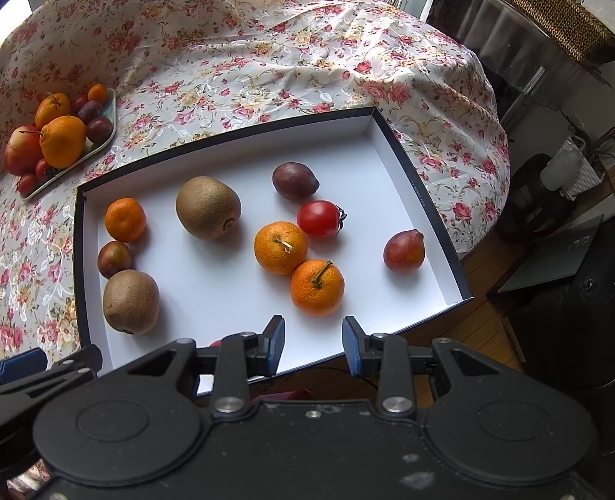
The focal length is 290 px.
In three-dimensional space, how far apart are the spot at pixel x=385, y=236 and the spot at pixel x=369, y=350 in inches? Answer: They're about 7.1 in apart.
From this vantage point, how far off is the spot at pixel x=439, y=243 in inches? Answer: 9.3 in.
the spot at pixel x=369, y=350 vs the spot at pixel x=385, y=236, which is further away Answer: It's the spot at pixel x=385, y=236.
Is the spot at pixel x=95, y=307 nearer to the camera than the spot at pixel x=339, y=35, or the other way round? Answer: The spot at pixel x=95, y=307, it seems.
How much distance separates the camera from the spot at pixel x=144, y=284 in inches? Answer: Close to 7.5 in.
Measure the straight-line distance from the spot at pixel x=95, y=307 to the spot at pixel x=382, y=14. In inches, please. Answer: approx 23.0 in
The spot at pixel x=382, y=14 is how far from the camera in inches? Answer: It's about 14.2 in away.
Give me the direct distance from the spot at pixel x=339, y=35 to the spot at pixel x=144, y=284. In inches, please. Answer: About 16.5 in, straight-line.
